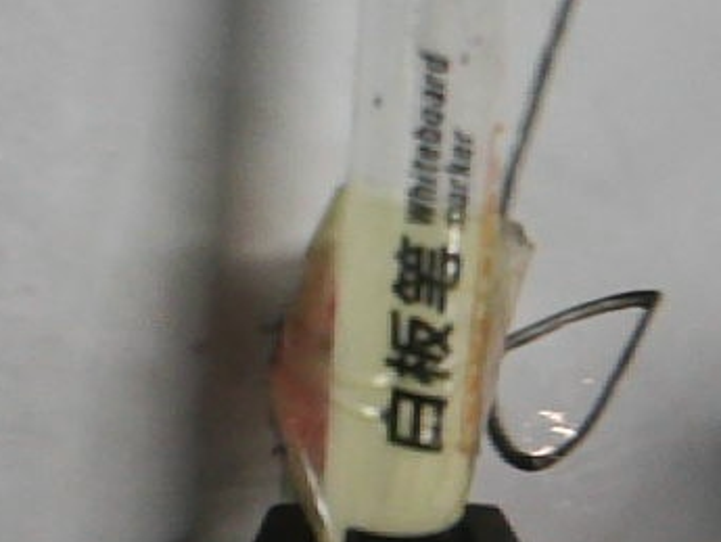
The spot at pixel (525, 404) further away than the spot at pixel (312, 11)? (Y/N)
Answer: Y
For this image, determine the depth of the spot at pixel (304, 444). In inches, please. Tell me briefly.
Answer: 4.2 inches from the camera.
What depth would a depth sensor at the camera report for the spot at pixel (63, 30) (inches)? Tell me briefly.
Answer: Close to 4.0 inches.
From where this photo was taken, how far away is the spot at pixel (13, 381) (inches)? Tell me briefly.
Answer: I'd say 4.2 inches.
